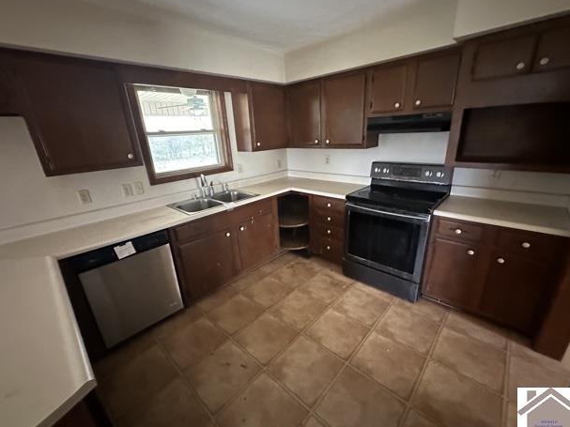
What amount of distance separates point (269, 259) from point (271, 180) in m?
1.12

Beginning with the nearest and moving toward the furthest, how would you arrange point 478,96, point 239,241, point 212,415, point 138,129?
point 212,415, point 478,96, point 138,129, point 239,241

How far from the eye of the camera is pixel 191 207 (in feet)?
8.50

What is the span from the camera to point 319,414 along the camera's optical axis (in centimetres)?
144

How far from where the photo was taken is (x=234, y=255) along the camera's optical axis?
8.65 feet

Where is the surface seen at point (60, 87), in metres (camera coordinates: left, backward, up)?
(1.48, -1.63, 0.83)

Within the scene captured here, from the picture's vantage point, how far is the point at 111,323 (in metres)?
1.85

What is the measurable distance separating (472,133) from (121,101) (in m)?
2.91

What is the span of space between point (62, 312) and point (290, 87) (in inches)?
117

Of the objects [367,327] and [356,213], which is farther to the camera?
[356,213]

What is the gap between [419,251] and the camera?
2.13 m

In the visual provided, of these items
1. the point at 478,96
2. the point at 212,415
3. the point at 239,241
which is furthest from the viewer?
the point at 239,241

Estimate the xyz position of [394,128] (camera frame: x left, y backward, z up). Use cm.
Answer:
(-102, -230, 80)

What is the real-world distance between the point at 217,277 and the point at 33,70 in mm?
2026

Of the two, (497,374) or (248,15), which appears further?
(248,15)

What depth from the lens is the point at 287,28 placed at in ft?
7.21

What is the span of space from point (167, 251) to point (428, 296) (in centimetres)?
236

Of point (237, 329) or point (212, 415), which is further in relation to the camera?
point (237, 329)

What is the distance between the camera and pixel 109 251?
174 centimetres

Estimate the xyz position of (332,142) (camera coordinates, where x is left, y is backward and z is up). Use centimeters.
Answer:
(-54, -279, 81)

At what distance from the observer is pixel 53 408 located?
2.03 ft

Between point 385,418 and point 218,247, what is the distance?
183 centimetres

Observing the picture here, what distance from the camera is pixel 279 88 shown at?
303 centimetres
